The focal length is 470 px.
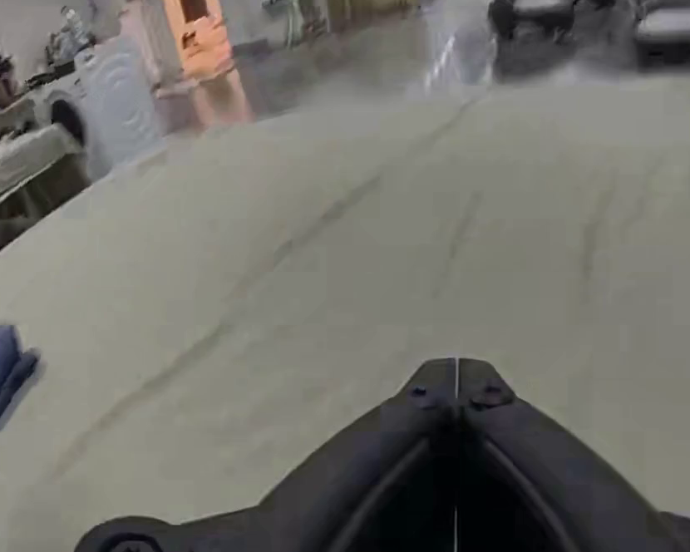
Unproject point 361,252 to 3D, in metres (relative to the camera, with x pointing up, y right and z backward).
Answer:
(0.028, 0.019, -0.571)

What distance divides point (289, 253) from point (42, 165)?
6.102 feet

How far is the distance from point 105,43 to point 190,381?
280.6cm

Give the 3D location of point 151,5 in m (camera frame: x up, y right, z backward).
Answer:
(4.289, -3.564, -6.844)

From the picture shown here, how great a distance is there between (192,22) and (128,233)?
761.1cm

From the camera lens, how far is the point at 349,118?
1.049 meters

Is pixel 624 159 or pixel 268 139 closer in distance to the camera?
pixel 624 159

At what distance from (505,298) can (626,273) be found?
121 mm

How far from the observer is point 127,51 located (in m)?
2.630

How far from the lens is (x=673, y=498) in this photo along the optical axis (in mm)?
232

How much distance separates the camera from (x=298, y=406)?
0.406 metres

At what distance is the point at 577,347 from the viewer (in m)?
0.356

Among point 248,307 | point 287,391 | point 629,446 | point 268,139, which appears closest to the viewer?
point 629,446

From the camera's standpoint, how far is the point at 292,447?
1.219 ft

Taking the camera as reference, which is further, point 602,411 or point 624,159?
point 624,159

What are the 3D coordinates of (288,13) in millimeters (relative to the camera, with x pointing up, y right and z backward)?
(3975, -1043, -6590)

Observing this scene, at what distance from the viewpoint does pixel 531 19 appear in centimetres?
302.0

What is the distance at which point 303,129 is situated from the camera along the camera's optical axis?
1.078 meters

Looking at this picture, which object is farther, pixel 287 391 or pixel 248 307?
pixel 248 307

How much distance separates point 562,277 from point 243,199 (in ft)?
1.853

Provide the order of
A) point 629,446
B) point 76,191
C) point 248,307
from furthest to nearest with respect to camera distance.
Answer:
point 76,191, point 248,307, point 629,446

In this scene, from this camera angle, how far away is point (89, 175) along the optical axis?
2.090 m

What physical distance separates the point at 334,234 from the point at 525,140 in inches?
13.64
